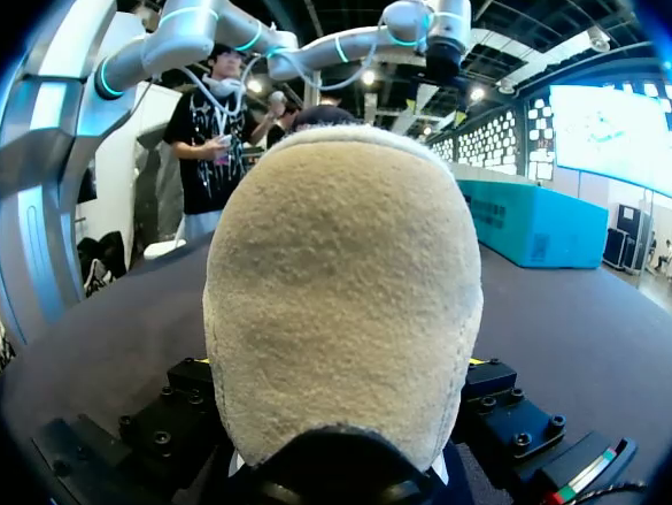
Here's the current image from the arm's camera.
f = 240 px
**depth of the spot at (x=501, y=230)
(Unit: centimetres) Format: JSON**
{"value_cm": 38.6}

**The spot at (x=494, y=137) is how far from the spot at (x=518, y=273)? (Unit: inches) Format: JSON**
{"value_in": 274.7}

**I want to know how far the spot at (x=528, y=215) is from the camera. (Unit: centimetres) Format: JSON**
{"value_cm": 30.1}

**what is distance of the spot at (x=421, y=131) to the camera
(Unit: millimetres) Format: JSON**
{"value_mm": 5924}

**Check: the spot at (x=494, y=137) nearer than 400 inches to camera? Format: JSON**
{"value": true}

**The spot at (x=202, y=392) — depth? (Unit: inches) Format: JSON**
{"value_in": 2.4}

